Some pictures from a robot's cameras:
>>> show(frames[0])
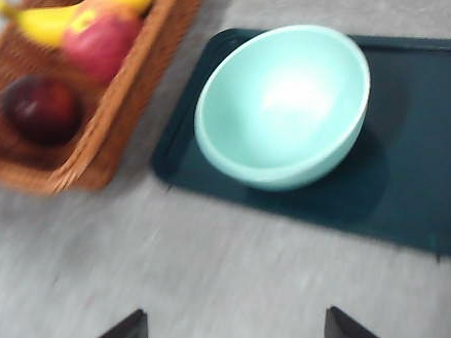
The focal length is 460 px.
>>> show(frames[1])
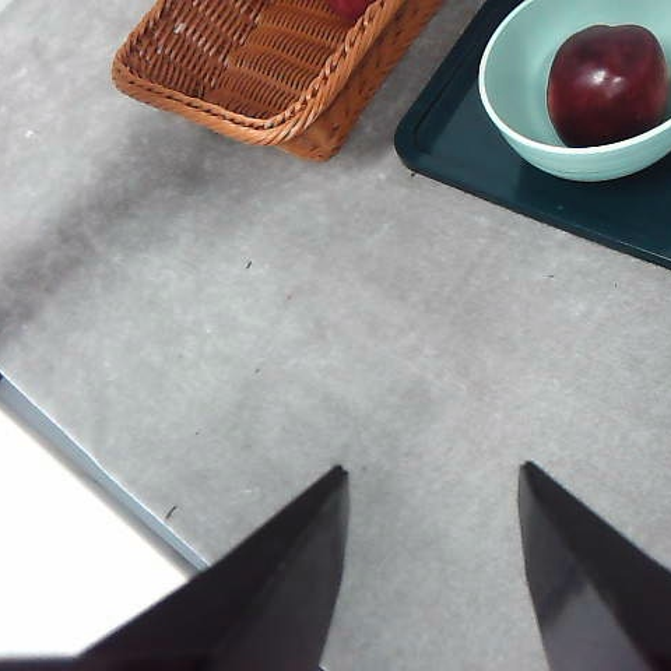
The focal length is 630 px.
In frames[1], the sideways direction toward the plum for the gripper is right.
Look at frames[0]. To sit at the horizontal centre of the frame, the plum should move right.
